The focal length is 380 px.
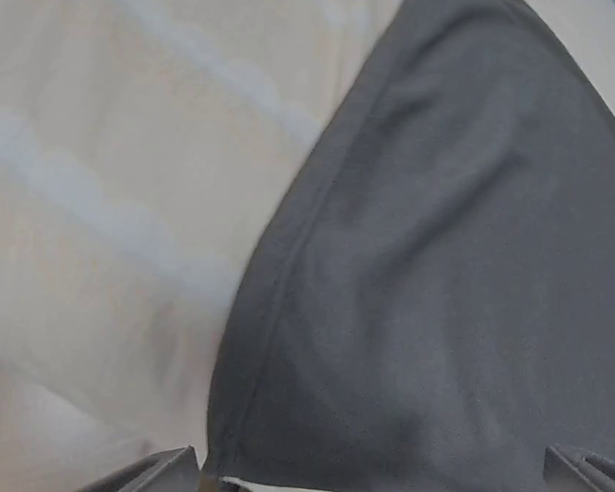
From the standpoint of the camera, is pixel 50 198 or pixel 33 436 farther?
pixel 33 436

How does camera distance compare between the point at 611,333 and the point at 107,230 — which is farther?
the point at 611,333

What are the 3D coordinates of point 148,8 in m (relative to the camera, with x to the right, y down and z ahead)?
(-0.068, -0.098, 0.141)

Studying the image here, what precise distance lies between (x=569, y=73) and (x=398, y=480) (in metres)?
0.410

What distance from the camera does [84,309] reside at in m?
0.112

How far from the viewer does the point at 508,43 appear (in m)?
0.258

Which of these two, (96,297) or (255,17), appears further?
(255,17)

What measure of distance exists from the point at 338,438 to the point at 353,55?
7.03 inches

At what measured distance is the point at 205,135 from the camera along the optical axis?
140 mm

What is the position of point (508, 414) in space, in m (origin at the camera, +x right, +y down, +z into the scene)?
(0.100, 0.085, 0.163)

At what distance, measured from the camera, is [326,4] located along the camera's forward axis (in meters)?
0.187

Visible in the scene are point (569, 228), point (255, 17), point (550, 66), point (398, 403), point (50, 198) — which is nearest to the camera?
point (50, 198)

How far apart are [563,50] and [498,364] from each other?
1.234 ft

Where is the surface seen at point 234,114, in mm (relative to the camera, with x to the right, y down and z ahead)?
(-30, -52, 147)

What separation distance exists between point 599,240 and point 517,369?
169 millimetres

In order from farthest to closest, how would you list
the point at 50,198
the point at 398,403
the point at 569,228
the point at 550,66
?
the point at 550,66, the point at 569,228, the point at 398,403, the point at 50,198

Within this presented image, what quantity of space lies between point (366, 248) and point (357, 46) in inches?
4.47

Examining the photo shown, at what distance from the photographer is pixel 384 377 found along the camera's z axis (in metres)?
0.140

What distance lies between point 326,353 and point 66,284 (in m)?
0.090

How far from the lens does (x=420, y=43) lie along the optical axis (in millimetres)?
199

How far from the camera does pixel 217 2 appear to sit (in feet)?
0.515

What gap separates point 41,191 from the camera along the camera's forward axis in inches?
4.36

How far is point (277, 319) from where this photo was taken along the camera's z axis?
5.16 inches
